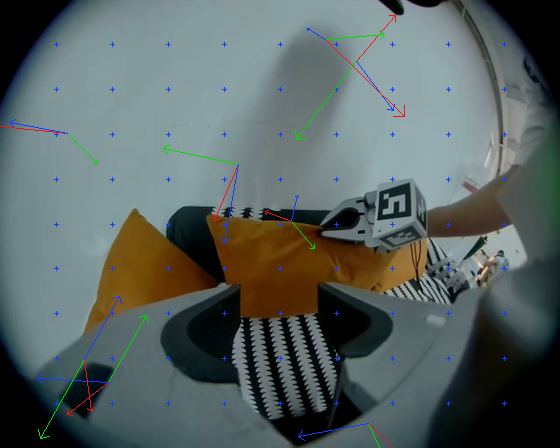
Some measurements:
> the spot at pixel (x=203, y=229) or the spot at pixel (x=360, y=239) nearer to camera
The spot at pixel (x=360, y=239) is the nearer one.
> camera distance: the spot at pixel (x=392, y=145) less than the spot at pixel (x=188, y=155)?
No.
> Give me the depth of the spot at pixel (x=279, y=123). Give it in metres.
I'd say 0.344 m.
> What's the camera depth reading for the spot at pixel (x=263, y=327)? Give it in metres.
Looks like 0.386 m.
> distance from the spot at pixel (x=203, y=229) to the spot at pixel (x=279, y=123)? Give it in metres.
My estimate is 0.428 m.
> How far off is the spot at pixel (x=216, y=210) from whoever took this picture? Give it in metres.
Somewhere near 0.444 m.
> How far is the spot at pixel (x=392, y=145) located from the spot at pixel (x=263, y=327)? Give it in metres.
Approximately 0.875 m.
